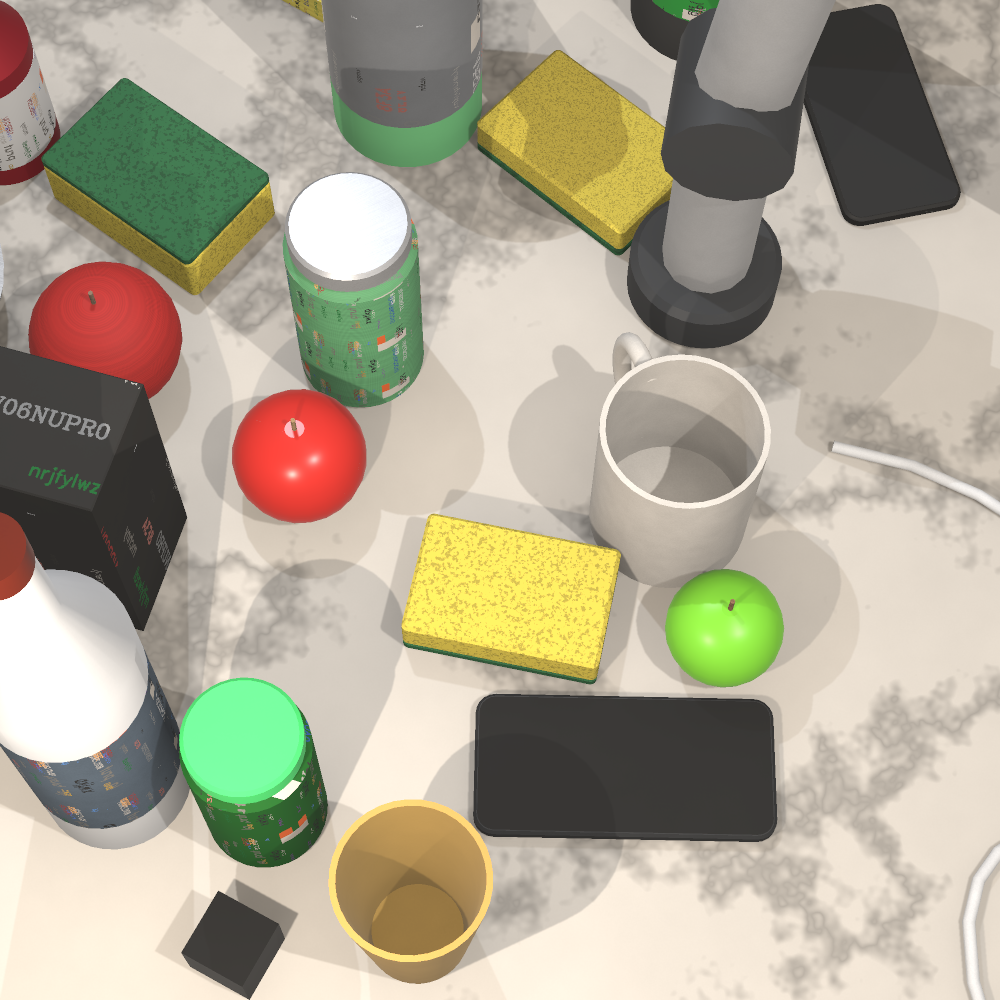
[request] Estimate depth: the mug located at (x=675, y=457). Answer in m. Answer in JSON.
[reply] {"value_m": 1.105}
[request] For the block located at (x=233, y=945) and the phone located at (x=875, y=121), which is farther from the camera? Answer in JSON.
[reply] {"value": "phone"}
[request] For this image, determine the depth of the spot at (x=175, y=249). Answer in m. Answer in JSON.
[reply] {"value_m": 1.113}
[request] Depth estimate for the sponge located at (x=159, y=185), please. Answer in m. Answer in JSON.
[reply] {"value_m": 1.130}
